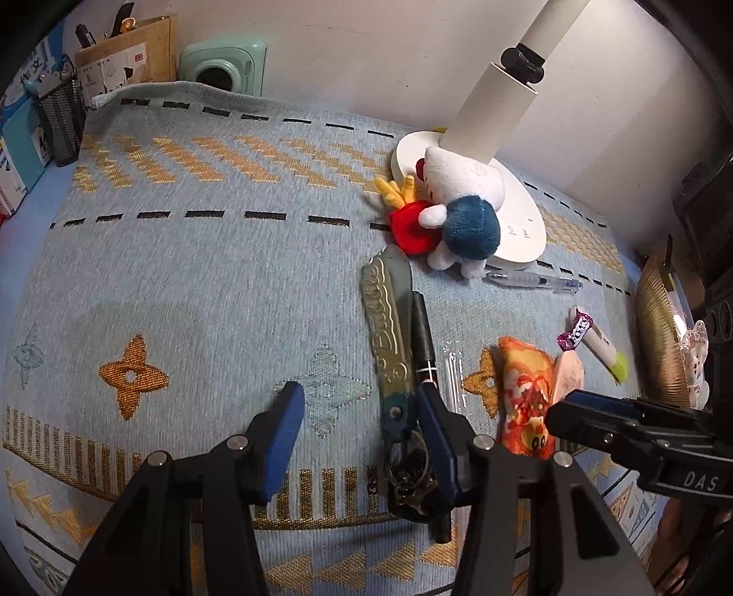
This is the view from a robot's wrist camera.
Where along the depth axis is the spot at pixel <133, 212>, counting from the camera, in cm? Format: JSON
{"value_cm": 13.6}
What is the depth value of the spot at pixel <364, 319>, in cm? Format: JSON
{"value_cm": 15.1}
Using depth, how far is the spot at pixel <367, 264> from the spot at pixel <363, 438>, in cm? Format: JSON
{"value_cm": 9.4}
